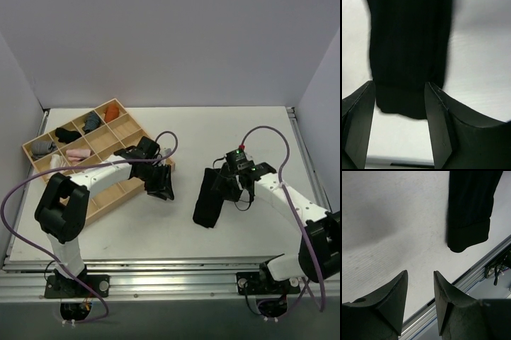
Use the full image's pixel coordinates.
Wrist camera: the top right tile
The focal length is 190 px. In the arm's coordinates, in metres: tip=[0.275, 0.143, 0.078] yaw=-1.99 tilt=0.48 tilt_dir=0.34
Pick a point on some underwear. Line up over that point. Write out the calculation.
Underwear: at (408, 15)
Where the gripper would land: (420, 42)
Gap right in the image: about -0.016 m
Gap up in the image: about 0.029 m
Image right, in the arm's axes = (cos(yaw), sin(yaw)) = (cos(-1.99), sin(-1.99)) = (-0.407, -0.913)
Image up, in the arm's axes = (-sin(yaw), cos(yaw)) = (0.913, -0.407)
Move = gap right * image right + gap up * image up = -0.016 * (-0.407, -0.913) + 0.029 * (0.913, -0.407) = (0.033, 0.003) m
Goal = tip + move = (0.275, 0.143) + (0.033, 0.003) = (0.308, 0.146) m
Length of the move = sqrt(0.033^2 + 0.003^2) = 0.033 m
Lined up to begin with (within 0.02 m)? 0.033 >= 0.02, so no
